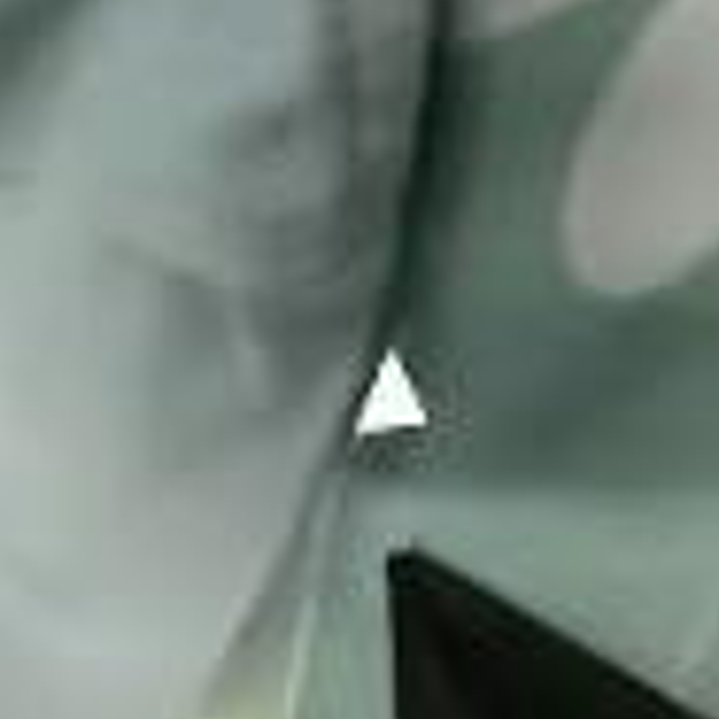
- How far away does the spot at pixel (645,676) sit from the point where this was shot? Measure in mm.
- Approximately 170 millimeters.
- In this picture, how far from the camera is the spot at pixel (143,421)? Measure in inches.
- Around 6.8 inches.
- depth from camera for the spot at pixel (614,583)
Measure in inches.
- Looks like 6.5 inches.
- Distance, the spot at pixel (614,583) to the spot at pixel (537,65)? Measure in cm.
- Just about 5.3 centimeters.
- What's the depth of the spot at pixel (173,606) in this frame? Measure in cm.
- Estimated at 18.9 centimeters.
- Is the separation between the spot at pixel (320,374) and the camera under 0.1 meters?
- Nope
